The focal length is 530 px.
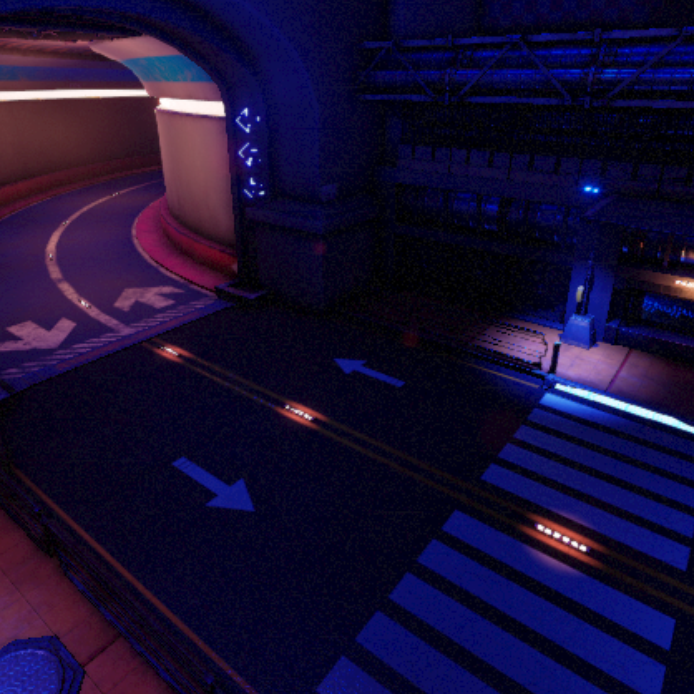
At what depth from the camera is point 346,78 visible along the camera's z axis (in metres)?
20.2

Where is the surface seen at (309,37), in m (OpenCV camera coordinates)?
(-1.36, -11.22, 18.05)

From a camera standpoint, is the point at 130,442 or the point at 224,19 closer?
the point at 130,442

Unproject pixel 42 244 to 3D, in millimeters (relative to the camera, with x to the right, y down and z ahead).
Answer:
(-18572, -6382, 32301)

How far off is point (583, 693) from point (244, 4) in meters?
19.0

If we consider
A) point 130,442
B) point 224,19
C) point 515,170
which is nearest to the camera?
point 130,442

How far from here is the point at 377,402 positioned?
16.9m

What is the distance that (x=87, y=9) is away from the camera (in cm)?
1484

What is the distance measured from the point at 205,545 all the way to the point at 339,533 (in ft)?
9.56

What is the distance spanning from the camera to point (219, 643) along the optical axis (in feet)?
33.5

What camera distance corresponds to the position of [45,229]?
116 feet

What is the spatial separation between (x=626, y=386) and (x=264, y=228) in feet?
50.5

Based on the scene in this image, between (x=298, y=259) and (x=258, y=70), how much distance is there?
302 inches

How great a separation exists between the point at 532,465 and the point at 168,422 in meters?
10.3

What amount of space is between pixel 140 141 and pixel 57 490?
178 ft

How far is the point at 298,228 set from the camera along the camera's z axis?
21.4 meters

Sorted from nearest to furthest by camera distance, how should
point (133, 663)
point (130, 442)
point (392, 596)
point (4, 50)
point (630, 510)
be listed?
point (133, 663) → point (392, 596) → point (630, 510) → point (130, 442) → point (4, 50)

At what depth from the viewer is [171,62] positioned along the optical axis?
901 inches

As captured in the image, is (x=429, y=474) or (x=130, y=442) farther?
(x=130, y=442)

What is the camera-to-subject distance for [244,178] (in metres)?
23.2

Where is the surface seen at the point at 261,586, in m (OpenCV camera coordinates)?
(-1.69, 4.67, 11.21)

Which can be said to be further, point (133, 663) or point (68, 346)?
point (68, 346)

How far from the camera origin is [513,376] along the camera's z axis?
59.9 ft
